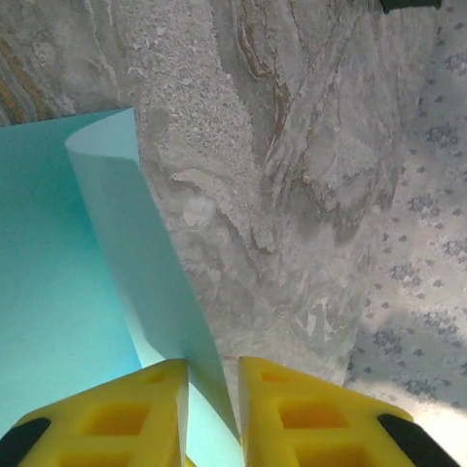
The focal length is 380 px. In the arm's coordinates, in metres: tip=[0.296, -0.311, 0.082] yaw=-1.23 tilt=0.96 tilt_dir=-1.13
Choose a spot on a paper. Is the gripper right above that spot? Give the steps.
Paper: at (11, 318)
Spot straight below the gripper: (210, 377)
Gap right in the picture ≈ -0.015 m
Gap up in the picture ≈ 0.001 m
Picture right, in the arm's axes = (cos(yaw), sin(yaw)) = (cos(-1.23), sin(-1.23)) = (0.334, -0.942)
Picture up, in the arm's axes = (-sin(yaw), cos(yaw)) = (0.942, 0.334)
Move = gap right * picture right + gap up * picture up = -0.015 * (0.334, -0.942) + 0.001 * (0.942, 0.334) = (-0.004, 0.014) m
New position = tip + move = (0.296, -0.311) + (-0.004, 0.014) = (0.292, -0.297) m
Distance to move = sqrt((-0.004)^2 + 0.014^2) = 0.015 m
Lined up (within 0.02 m)? 0.015 < 0.02, so yes
